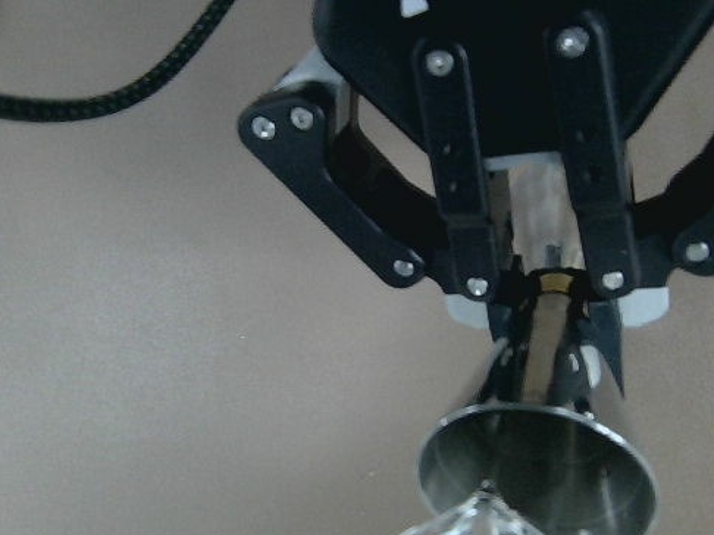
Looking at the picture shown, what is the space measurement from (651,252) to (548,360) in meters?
0.036

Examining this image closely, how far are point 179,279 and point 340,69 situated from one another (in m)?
0.285

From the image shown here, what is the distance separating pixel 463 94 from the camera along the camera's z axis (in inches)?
5.33

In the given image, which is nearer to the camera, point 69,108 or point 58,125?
point 69,108

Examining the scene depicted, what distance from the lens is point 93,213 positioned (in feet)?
1.374

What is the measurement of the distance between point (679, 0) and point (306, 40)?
0.268m

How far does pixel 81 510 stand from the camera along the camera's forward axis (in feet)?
1.507

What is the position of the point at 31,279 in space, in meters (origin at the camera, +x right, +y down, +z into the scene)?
(-0.204, 0.008, 0.441)

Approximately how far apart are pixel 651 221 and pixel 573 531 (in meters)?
0.069

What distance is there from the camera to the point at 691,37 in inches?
4.72

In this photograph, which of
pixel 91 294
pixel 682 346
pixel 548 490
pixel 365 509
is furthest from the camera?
pixel 91 294

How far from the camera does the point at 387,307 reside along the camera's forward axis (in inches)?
14.58

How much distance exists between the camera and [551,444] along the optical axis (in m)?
0.143

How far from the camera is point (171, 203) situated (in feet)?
1.317

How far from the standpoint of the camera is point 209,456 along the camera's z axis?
1.382ft

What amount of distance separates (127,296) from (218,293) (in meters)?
0.061

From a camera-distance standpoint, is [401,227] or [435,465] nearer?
[435,465]

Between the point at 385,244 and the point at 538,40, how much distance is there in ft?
0.196

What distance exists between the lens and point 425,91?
13.7 cm

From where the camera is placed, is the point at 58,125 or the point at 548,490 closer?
the point at 548,490

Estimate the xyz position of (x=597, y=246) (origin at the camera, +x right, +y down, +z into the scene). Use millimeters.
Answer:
(53, -5, 147)

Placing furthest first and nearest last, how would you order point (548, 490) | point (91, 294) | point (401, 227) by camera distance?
point (91, 294) → point (401, 227) → point (548, 490)

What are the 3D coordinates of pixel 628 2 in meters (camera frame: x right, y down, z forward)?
(0.048, -0.047, 0.119)
